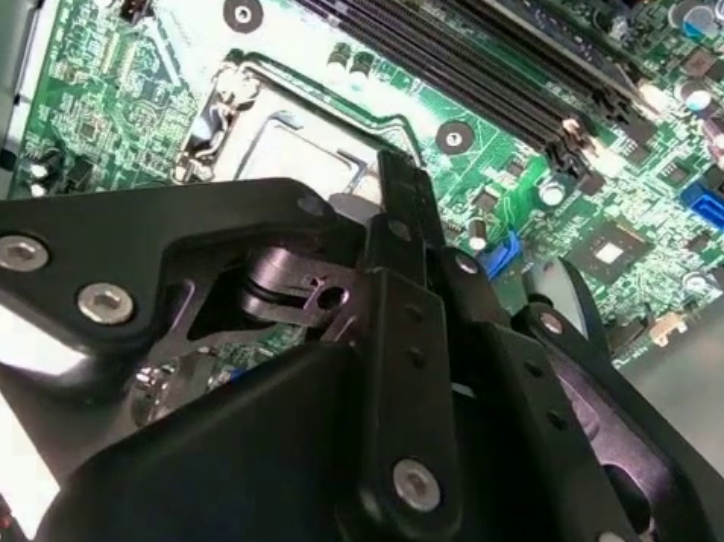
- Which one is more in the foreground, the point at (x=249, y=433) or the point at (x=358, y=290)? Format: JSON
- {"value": "point at (x=249, y=433)"}
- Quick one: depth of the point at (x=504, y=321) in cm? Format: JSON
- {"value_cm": 11.6}
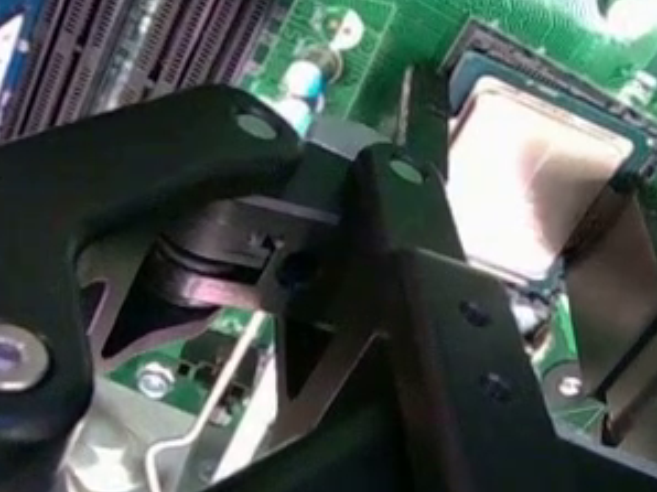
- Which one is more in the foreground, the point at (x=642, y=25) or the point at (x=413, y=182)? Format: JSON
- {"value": "point at (x=413, y=182)"}
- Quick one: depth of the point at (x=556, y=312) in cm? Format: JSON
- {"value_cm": 17.0}
